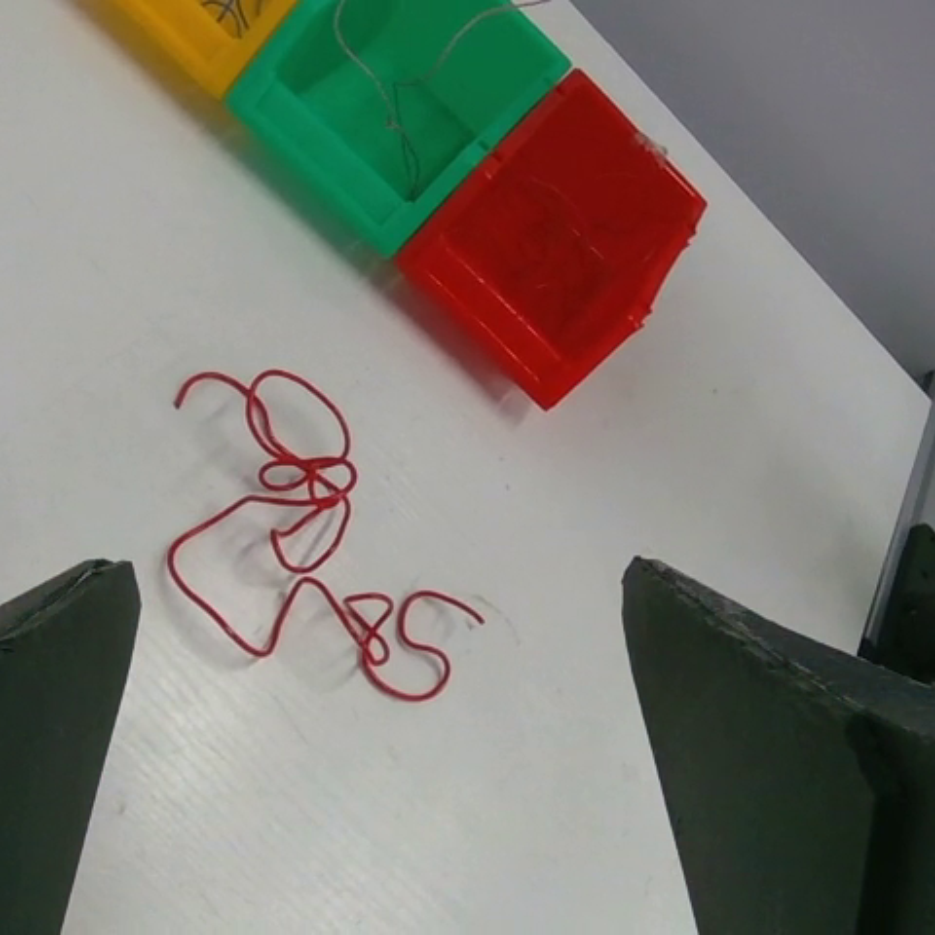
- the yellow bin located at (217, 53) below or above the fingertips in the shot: Above.
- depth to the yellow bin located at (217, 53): 43 cm.
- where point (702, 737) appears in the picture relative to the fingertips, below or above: Below.
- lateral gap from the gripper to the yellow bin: Left by 9 cm.
